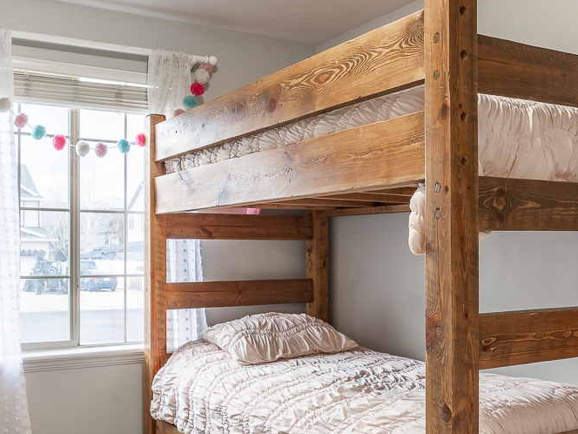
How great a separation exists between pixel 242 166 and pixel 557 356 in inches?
51.1

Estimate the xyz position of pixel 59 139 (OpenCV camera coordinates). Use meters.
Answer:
(-1.24, -0.41, 3.42)

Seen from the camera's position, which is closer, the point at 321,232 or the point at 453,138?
the point at 453,138

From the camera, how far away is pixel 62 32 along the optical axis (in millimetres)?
3398

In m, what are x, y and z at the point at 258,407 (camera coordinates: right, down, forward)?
(-0.12, 0.73, 2.50)

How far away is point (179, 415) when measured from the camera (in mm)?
3090

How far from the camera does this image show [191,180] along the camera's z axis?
9.91ft

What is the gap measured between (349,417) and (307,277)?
1833 mm

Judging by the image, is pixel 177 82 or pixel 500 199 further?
pixel 177 82

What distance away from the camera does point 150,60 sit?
3634 millimetres

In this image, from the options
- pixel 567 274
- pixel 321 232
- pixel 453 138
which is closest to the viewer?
pixel 453 138

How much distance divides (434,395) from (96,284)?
2328mm

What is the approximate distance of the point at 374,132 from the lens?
2036mm

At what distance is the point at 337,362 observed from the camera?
122 inches

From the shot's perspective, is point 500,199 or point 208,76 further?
point 208,76

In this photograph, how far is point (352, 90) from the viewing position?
2.07m

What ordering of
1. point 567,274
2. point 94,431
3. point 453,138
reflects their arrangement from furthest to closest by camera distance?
point 94,431, point 567,274, point 453,138

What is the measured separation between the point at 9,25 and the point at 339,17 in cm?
181

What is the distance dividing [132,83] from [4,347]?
1574 mm

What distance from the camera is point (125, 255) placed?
3.69 metres

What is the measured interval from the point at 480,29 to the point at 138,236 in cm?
206

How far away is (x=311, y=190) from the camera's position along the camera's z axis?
225cm

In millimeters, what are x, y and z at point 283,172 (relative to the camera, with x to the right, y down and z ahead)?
(-32, -153, 2385)
